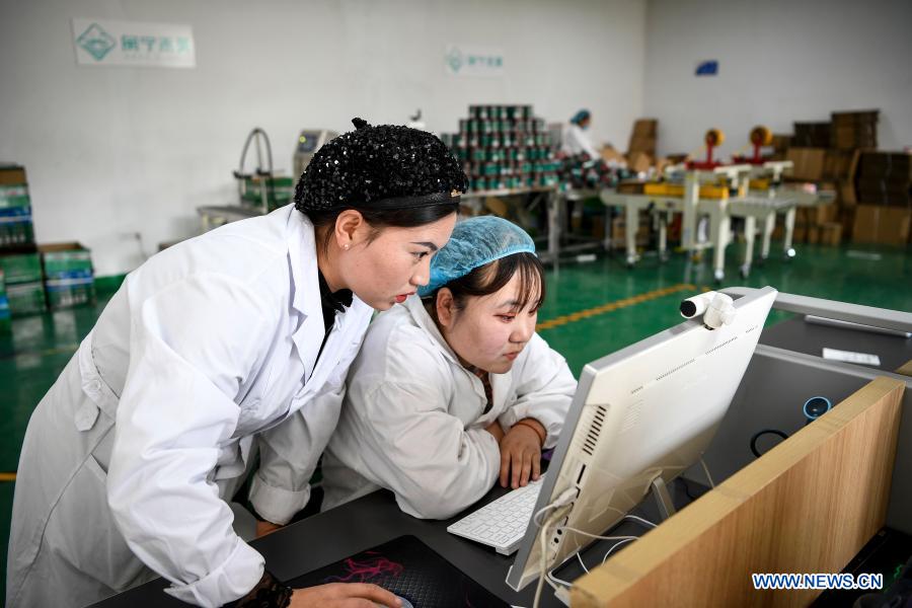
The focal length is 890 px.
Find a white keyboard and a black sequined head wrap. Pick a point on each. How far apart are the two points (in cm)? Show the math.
White keyboard: at (501, 520), depth ≈ 149.3 cm
Black sequined head wrap: at (380, 171), depth ≈ 134.9 cm
Offset across the image ≈ 59.7 cm
Depth offset = 149.3 - 134.9 = 14.4 cm
Straight-line distance = √(offset across the image² + depth offset²) = √(59.7² + 14.4²) = 61.4 cm
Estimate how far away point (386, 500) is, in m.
1.58
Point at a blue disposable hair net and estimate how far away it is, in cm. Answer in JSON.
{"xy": [475, 248], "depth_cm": 162.4}
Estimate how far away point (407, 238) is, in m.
1.38
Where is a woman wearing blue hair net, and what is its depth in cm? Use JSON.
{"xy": [453, 383], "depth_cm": 166.8}
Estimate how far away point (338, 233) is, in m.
1.41
